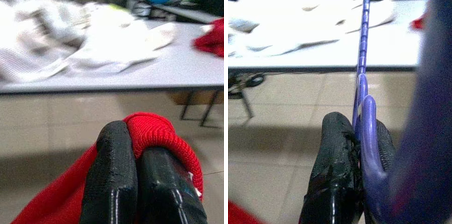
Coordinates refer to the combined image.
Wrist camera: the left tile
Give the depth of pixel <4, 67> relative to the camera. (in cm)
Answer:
33.4 cm
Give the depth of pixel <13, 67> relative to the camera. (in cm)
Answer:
34.3 cm
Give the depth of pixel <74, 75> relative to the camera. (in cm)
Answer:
38.2 cm
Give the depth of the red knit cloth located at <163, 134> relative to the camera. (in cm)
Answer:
6.7 cm
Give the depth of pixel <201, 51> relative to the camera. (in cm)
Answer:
62.8 cm
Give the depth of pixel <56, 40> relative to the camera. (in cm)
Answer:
40.8 cm
